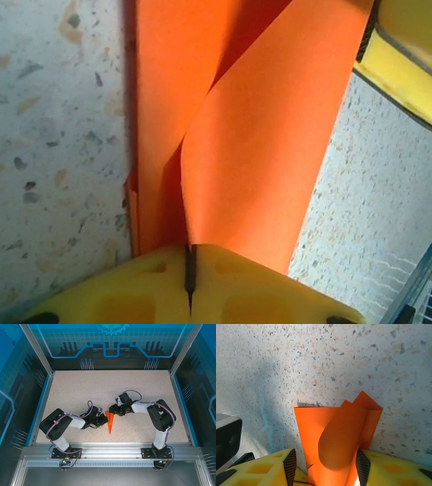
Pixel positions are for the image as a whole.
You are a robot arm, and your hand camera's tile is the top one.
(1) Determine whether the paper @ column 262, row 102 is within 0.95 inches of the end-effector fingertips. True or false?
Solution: False
